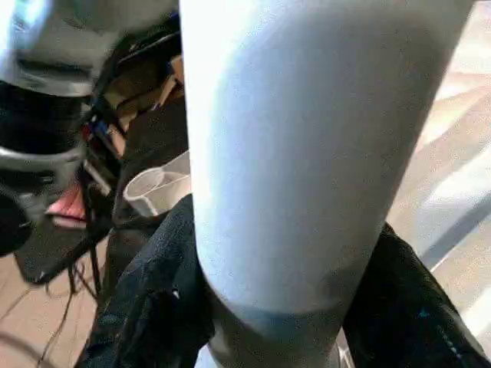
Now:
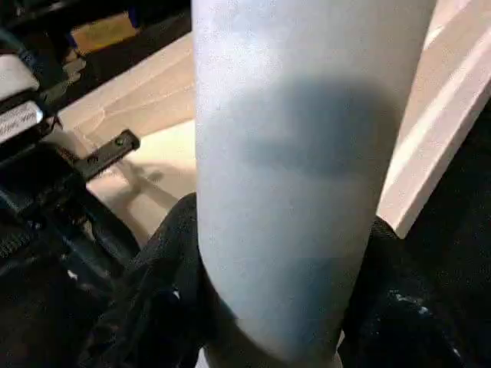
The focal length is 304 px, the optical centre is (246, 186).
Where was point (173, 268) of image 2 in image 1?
on the gripper
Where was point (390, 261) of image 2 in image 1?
on the gripper
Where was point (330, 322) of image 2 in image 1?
on the gripper
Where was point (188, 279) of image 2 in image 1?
on the gripper
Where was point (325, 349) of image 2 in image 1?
on the gripper
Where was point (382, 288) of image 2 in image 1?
on the gripper
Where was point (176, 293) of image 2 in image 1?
on the gripper
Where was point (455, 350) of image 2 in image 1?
on the gripper
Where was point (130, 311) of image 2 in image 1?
on the gripper
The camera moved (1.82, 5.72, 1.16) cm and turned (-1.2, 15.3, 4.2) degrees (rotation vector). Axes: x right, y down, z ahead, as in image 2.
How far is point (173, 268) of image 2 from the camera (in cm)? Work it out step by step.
In image 1: it moves with the camera, so can't triangulate
Estimated depth ≈ 6.5 cm
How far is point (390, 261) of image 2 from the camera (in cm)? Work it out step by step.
In image 1: it moves with the camera, so can't triangulate
Estimated depth ≈ 7.0 cm
